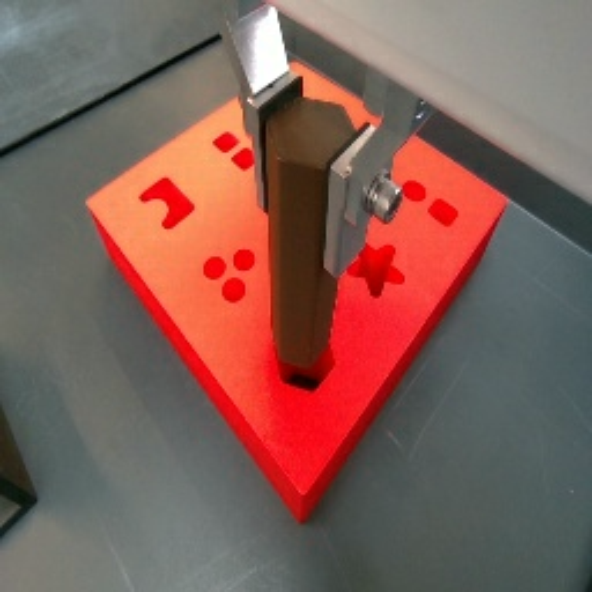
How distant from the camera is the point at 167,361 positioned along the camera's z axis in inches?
10.46

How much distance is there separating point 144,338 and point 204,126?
14.7cm

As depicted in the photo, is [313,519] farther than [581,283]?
No

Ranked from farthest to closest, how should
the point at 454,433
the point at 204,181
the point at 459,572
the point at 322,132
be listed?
the point at 204,181 → the point at 454,433 → the point at 459,572 → the point at 322,132

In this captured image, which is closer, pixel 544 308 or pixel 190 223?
pixel 190 223

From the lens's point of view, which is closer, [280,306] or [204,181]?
[280,306]

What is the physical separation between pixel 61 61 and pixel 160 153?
213mm

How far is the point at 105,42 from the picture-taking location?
423 millimetres

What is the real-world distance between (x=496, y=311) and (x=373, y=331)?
13.2 cm

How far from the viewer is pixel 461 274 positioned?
0.818ft

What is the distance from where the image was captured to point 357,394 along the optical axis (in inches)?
7.90

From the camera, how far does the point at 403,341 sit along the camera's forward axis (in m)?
0.217

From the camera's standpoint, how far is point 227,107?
0.328m

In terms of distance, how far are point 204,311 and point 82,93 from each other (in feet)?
1.046

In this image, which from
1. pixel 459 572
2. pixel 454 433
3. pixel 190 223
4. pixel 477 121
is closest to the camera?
pixel 477 121

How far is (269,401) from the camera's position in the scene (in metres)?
0.199

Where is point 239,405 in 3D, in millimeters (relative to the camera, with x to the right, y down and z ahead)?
(-27, 45, 197)

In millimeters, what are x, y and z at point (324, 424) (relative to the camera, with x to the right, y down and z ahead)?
(19, 52, 193)

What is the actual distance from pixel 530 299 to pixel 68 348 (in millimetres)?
366

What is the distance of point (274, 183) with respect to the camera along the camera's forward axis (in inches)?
5.29

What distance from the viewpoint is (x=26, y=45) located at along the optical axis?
38.8cm

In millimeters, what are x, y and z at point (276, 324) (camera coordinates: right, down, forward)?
(-7, 11, 184)
